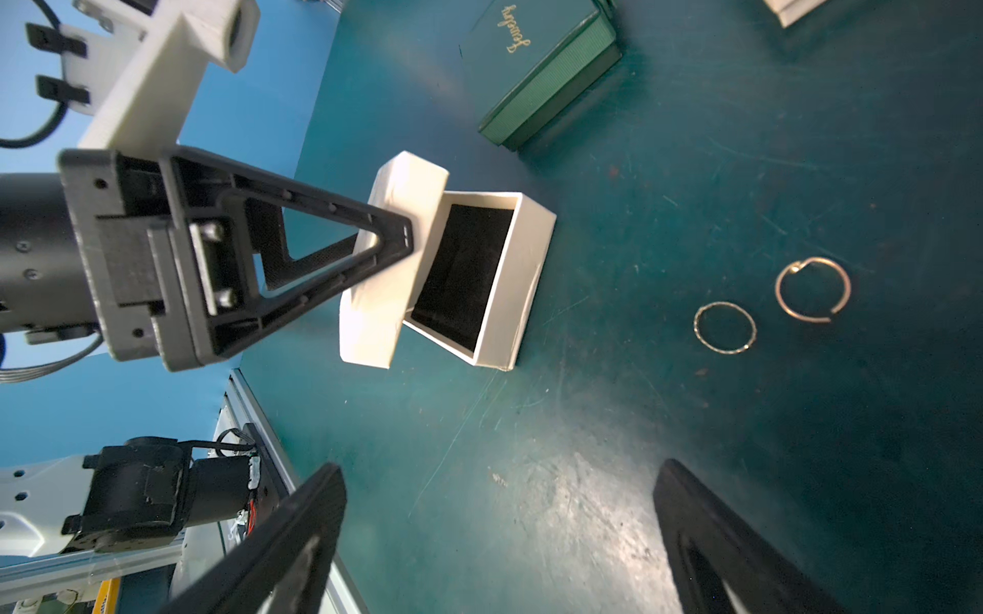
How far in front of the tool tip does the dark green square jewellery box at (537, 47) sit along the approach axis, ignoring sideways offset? 16.2 centimetres more.
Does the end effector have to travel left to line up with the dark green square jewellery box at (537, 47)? No.
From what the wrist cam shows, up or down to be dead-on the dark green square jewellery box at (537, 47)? That's a move up.
